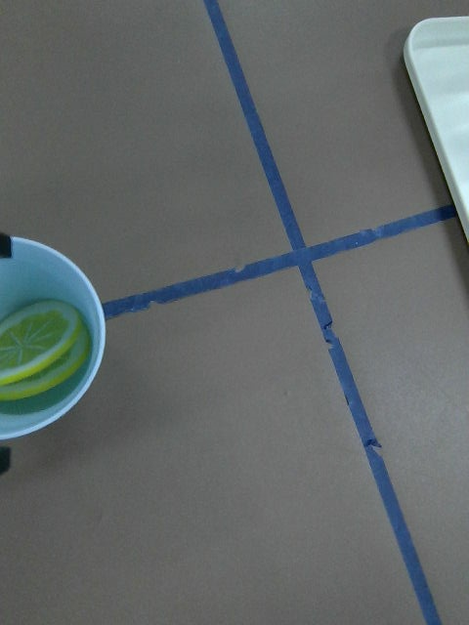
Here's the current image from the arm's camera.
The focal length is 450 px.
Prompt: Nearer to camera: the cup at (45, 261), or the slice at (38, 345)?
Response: the cup

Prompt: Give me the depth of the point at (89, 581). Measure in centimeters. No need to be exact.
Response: around 24 centimeters

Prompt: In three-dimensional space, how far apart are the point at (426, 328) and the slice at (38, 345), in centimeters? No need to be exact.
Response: around 25 centimeters

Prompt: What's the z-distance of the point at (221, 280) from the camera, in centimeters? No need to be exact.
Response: around 28 centimeters

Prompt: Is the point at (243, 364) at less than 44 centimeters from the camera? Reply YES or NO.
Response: YES

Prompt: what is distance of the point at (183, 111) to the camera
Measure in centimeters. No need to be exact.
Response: around 30 centimeters

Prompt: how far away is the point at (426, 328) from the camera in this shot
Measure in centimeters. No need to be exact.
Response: around 31 centimeters

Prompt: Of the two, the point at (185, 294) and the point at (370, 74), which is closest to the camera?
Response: the point at (185, 294)

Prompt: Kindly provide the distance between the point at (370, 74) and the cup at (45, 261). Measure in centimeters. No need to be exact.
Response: around 28 centimeters

